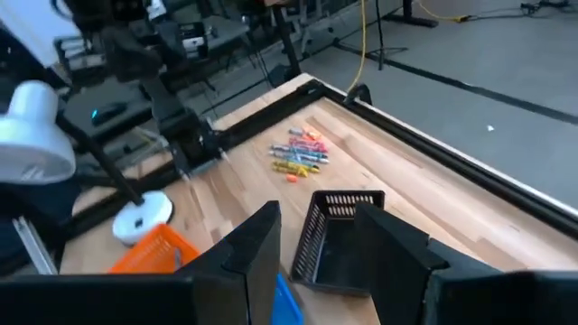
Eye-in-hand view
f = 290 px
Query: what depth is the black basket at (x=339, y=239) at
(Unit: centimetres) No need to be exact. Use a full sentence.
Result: The camera is separated from the black basket at (x=339, y=239) by 46 cm.
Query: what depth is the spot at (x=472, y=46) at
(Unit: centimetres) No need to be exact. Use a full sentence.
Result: The camera is separated from the spot at (x=472, y=46) by 237 cm.
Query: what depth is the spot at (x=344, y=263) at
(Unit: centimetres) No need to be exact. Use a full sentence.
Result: The camera is separated from the spot at (x=344, y=263) by 43 cm.
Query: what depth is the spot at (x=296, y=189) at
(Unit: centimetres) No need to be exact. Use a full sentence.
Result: The camera is separated from the spot at (x=296, y=189) by 57 cm.
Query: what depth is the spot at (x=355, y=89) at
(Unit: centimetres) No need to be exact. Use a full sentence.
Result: The camera is separated from the spot at (x=355, y=89) by 71 cm.
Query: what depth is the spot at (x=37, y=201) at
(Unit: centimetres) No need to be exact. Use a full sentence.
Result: The camera is separated from the spot at (x=37, y=201) by 62 cm.
